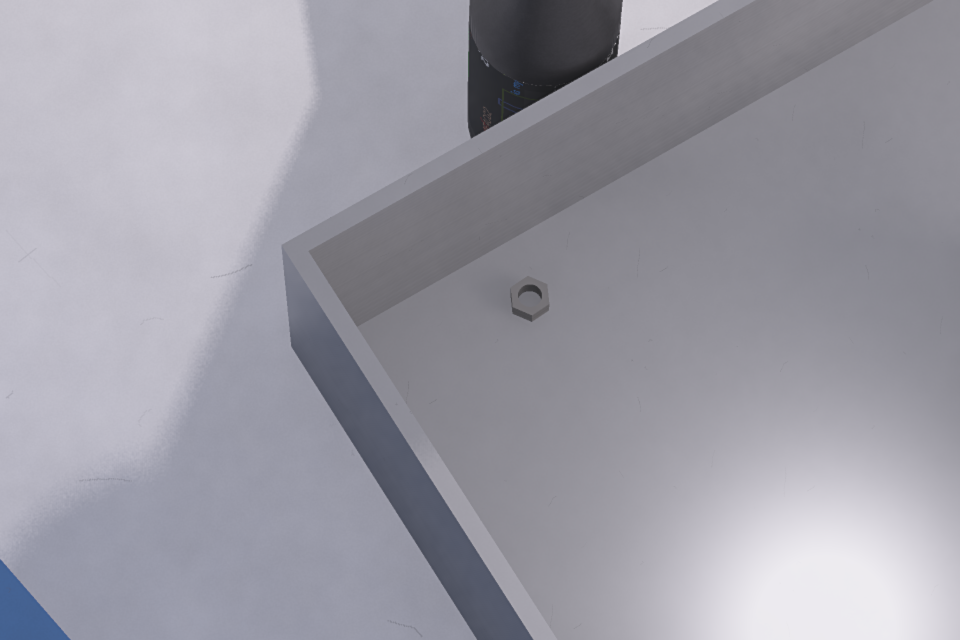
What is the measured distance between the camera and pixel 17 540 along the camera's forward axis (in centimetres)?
175.3

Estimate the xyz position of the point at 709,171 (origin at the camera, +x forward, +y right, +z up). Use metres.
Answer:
(1.813, 0.101, 0.066)

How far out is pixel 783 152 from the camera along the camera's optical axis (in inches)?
71.50

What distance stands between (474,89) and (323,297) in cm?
14.6

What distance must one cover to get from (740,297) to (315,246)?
0.714 ft

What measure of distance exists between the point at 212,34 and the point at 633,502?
28.8 centimetres

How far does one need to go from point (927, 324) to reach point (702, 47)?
16.6 cm

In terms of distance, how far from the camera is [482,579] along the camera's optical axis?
5.413ft

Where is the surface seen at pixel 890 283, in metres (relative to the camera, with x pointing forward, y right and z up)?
(1.795, 0.180, 0.016)

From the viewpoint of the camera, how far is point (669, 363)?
5.842 ft

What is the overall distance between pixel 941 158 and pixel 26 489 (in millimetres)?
428

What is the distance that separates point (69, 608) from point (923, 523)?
1.202ft

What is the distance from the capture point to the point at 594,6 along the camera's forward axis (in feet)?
5.530

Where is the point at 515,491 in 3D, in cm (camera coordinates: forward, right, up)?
(175.9, 1.5, -7.4)

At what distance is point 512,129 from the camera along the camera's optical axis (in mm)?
1692

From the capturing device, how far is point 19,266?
179.7cm

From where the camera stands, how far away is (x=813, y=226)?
5.918ft

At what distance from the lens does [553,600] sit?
174.3cm
